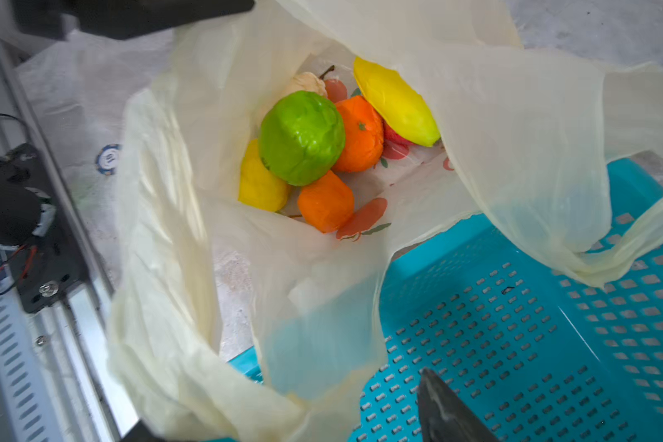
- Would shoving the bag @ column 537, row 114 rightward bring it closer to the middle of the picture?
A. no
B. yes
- A.
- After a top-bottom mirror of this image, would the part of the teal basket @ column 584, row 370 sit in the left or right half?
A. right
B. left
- A.
